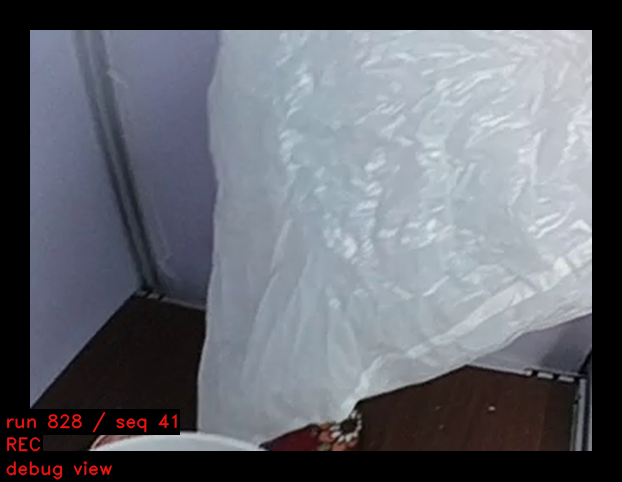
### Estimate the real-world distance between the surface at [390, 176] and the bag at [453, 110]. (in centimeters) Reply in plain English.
Just about 4.5 cm.

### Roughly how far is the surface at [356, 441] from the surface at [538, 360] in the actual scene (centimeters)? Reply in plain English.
~27.8 cm

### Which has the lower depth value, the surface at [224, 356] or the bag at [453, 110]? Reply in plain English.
It's the bag at [453, 110].

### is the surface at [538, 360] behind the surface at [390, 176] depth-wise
yes

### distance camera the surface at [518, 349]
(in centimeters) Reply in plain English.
Maybe 72.2 cm.

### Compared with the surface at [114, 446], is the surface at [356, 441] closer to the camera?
no

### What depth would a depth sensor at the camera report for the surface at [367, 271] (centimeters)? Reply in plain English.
It's roughly 29.2 cm from the lens.

